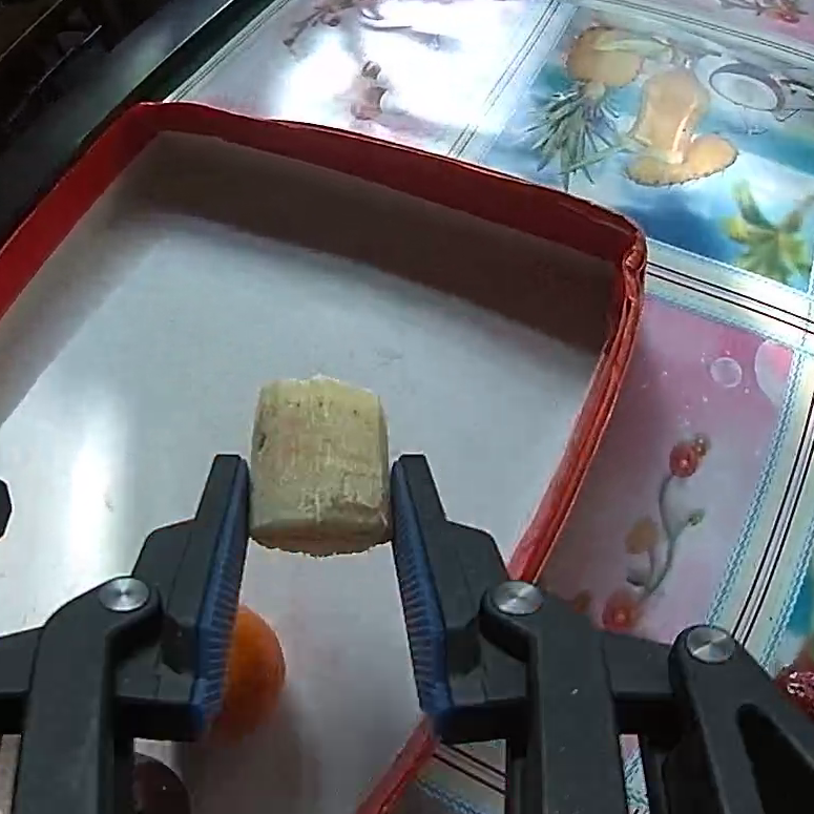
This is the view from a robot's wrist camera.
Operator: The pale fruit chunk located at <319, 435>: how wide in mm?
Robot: That'd be about 24 mm.
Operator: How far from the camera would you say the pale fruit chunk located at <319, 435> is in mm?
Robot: 111 mm from the camera.
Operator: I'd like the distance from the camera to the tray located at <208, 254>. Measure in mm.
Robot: Close to 228 mm.
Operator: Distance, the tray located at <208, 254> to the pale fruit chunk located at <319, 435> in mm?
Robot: Straight line: 130 mm.
